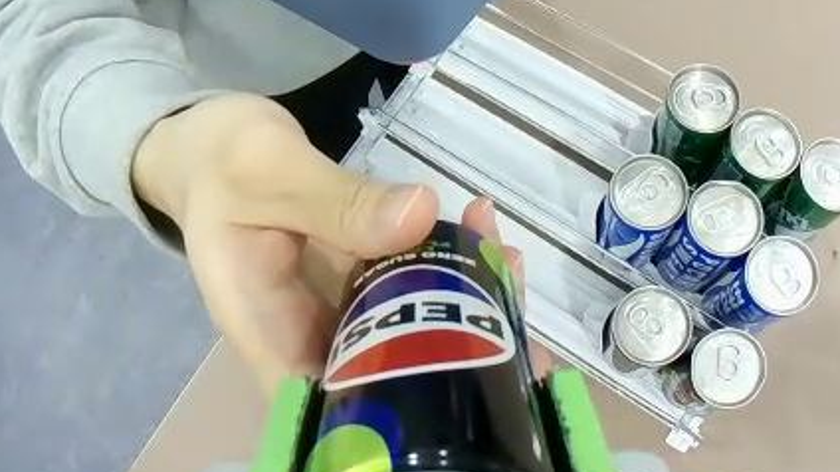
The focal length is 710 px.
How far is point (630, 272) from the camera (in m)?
0.564
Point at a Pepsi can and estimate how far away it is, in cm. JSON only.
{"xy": [644, 201], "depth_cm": 44.9}
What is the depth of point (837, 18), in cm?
61.4
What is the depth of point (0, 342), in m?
1.579
